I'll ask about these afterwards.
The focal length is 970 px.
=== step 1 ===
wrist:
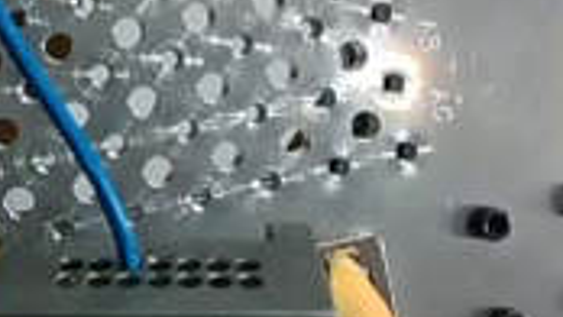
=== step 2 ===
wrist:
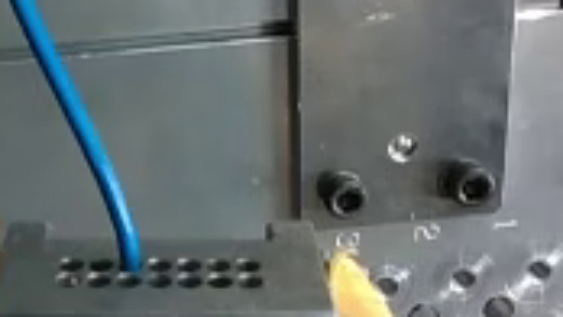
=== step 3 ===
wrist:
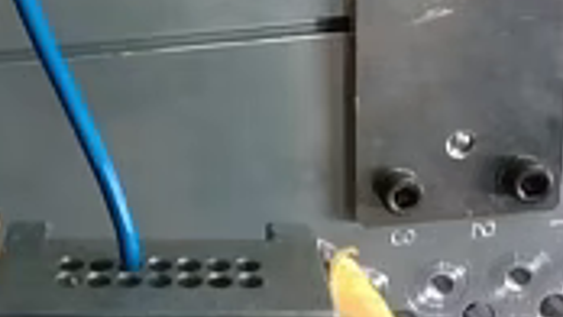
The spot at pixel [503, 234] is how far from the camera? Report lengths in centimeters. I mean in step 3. 25.6 centimeters
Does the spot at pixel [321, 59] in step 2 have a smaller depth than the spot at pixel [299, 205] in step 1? Yes
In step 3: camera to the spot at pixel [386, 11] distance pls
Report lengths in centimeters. 22.5 centimeters
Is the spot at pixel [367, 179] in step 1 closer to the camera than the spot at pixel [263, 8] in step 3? No
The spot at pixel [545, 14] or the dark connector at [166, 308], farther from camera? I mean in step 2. The spot at pixel [545, 14]
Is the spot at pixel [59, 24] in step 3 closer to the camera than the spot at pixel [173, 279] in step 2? No
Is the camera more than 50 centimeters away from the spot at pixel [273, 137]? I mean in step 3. No
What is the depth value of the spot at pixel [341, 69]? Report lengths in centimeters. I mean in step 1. 27.9 centimeters
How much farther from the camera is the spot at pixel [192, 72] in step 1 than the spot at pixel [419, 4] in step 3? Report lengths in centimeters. 4.4 centimeters
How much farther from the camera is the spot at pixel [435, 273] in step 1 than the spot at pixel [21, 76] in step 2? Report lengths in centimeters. 7.6 centimeters
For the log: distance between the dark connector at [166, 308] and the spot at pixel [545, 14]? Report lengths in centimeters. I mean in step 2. 15.6 centimeters
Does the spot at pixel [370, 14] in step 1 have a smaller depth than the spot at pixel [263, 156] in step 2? No
